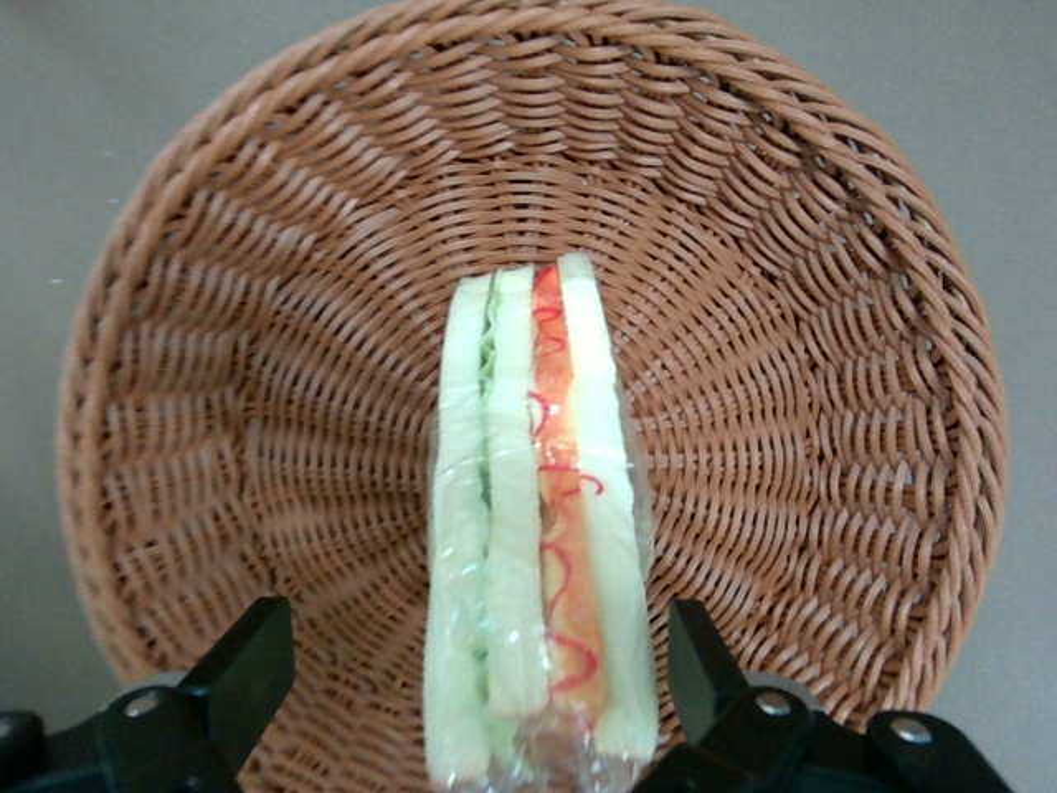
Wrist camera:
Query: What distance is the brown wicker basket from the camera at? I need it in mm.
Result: 234 mm
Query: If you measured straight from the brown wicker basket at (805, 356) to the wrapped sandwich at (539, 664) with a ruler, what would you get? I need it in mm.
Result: 158 mm
